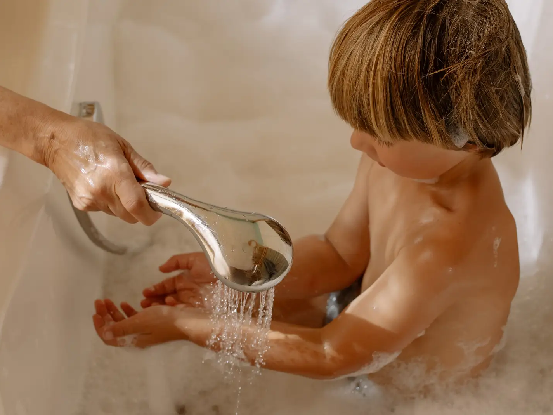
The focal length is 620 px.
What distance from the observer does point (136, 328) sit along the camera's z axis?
0.91 metres

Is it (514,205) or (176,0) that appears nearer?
(514,205)

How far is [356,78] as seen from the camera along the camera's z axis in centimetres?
69

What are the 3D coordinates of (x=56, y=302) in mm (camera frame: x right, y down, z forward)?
(-313, 135, 891)

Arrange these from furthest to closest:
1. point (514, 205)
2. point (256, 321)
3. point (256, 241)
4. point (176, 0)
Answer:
point (176, 0)
point (514, 205)
point (256, 321)
point (256, 241)

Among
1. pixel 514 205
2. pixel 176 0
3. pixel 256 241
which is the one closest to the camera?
pixel 256 241

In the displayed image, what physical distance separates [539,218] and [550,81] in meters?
0.23

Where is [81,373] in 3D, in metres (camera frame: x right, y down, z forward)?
(-0.30, 0.25, 0.96)

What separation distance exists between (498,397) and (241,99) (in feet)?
2.78

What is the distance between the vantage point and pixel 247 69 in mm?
1476

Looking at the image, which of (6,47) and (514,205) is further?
(514,205)

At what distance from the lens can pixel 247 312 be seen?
88 centimetres

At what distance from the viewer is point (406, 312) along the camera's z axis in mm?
760

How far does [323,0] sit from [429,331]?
0.95 m

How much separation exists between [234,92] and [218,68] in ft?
0.25

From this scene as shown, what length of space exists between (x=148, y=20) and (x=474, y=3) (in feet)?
3.15

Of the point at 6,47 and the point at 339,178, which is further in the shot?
the point at 339,178

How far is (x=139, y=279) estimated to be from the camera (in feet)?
3.68

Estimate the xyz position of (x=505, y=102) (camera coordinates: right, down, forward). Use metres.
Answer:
(0.25, -0.11, 0.67)

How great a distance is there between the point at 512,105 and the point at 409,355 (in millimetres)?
395

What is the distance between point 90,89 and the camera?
3.68 feet

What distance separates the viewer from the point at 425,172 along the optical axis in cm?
76

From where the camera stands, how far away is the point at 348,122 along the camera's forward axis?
2.48 ft
